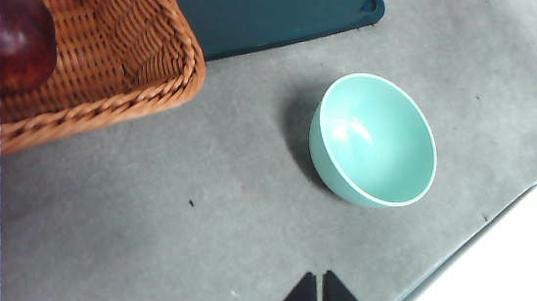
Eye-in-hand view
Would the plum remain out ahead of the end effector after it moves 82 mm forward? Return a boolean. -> true
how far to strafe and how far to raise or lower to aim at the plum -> Translate 162 mm to the left and 59 mm up.
